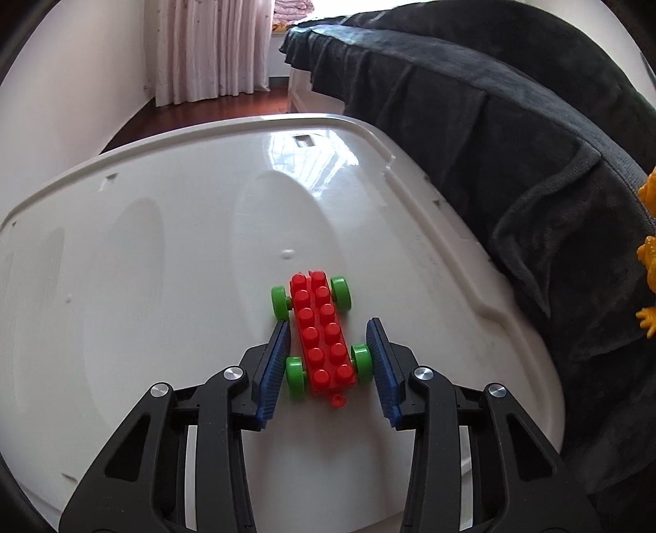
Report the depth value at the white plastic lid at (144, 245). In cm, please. approximately 14.4 cm
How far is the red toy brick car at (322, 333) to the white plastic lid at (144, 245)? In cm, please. approximately 14.2 cm
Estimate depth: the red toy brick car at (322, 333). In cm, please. approximately 10.8 cm
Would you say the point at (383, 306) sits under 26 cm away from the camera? yes
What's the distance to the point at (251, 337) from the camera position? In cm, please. approximately 12.1 cm
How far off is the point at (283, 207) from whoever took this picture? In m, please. approximately 0.180 m
